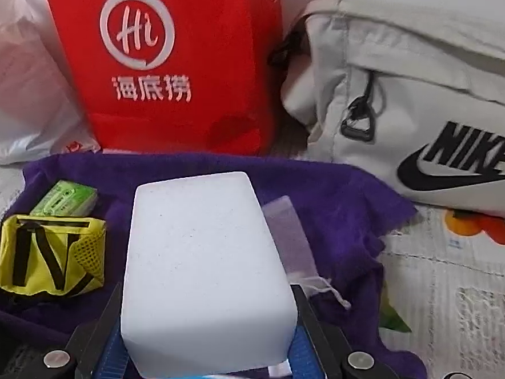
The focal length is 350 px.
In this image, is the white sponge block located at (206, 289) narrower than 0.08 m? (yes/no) Yes
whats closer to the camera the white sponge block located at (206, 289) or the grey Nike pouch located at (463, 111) The white sponge block
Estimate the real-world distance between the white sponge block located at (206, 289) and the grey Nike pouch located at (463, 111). 10.8 in
